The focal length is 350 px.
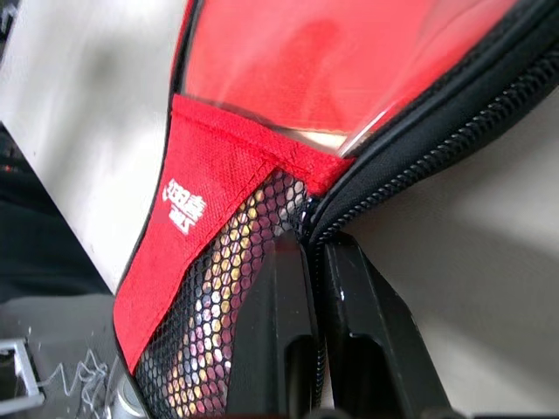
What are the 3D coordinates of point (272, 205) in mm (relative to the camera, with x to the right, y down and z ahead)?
(-1, -1, 98)

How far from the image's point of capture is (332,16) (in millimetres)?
106

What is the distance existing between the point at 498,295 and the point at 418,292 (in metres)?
0.02

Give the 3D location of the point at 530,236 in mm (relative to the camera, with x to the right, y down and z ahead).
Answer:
(61, 7, 81)

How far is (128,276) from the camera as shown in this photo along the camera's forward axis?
160mm

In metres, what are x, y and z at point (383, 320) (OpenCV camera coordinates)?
(0.020, 0.021, 0.063)

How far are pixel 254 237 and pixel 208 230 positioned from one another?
2.2cm

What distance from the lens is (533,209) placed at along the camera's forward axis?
0.264 feet

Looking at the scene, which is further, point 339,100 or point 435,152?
point 339,100

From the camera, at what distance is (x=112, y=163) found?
240 millimetres

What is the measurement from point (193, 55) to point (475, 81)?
0.13 m

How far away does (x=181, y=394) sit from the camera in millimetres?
119

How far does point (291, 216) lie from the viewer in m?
0.09

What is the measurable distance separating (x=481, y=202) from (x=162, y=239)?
0.11 meters

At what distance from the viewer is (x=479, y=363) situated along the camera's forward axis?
0.09m

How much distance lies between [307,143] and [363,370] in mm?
62

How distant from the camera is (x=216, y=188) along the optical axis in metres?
0.12

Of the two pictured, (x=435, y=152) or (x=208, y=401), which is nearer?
(x=435, y=152)

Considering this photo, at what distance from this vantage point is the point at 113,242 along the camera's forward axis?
221mm

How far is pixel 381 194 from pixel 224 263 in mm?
57

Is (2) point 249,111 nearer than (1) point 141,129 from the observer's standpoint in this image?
Yes

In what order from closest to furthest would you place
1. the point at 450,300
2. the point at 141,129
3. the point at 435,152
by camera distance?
the point at 435,152 → the point at 450,300 → the point at 141,129

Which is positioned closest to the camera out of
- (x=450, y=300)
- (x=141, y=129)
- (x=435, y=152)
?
(x=435, y=152)
